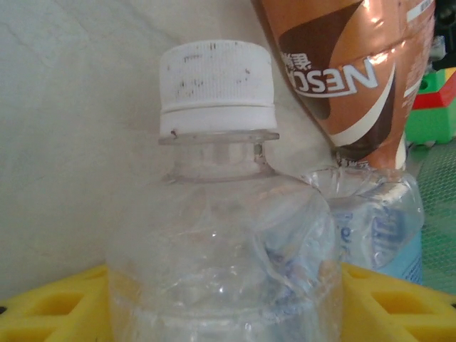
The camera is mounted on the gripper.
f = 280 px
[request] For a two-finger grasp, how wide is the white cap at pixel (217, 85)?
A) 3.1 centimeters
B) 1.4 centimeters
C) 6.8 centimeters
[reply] A
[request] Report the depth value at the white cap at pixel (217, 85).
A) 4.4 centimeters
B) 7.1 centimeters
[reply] B
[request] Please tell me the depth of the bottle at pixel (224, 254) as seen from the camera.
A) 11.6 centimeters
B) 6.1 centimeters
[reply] B
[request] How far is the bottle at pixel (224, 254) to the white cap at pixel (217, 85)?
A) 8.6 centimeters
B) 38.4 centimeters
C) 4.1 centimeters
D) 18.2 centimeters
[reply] C
